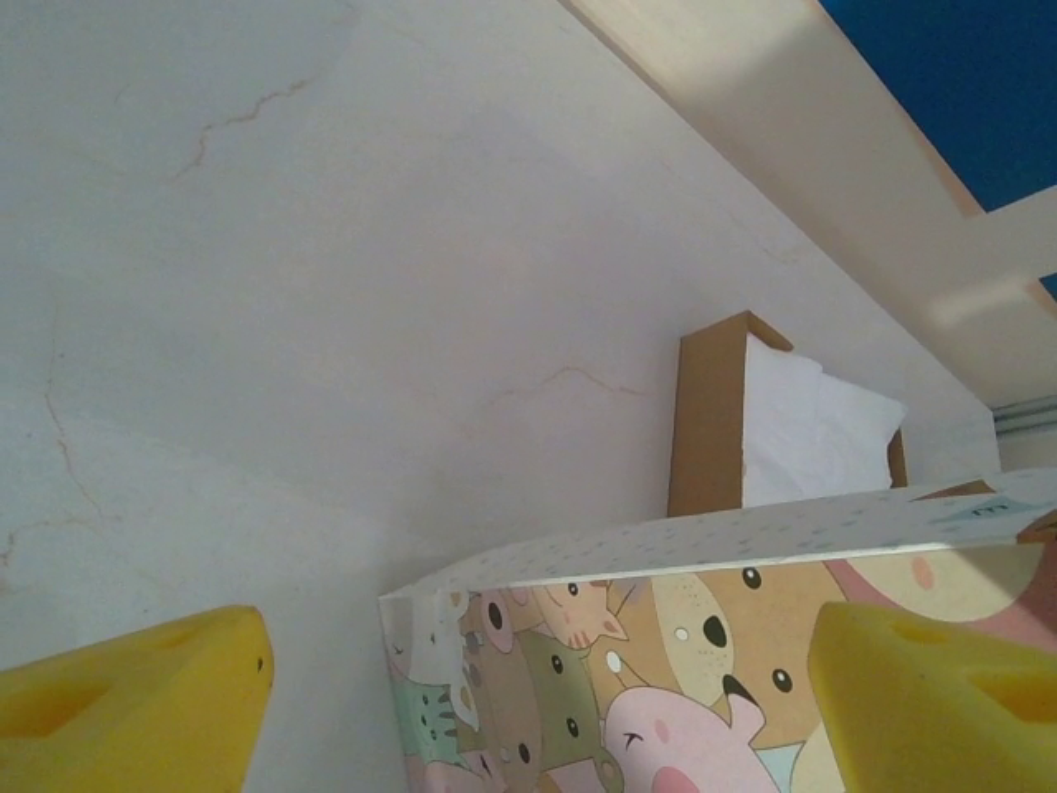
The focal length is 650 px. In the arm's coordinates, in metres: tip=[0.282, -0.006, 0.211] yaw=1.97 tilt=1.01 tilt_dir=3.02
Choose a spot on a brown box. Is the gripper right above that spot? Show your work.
Brown box: at (710, 392)
Where the gripper would land: (206, 649)
Error right in the image ≈ 0.272 m
Error up in the image ≈ 0.156 m
Image right, in the arm's axes = (cos(yaw), sin(yaw)) = (cos(1.97), sin(1.97)) = (-0.389, 0.921)
Image up, in the arm's axes = (-sin(yaw), cos(yaw)) = (-0.921, -0.389)
Move = error right · image right + error up · image up = 0.272 · (-0.389, 0.921) + 0.156 · (-0.921, -0.389) = (-0.249, 0.190) m
New position = tip + move = (0.282, -0.006) + (-0.249, 0.190) = (0.033, 0.184) m
Length of the move = √((-0.249)² + 0.190²) = 0.313 m
Lined up (within 0.02 m)? 0.313 ≥ 0.02, so no
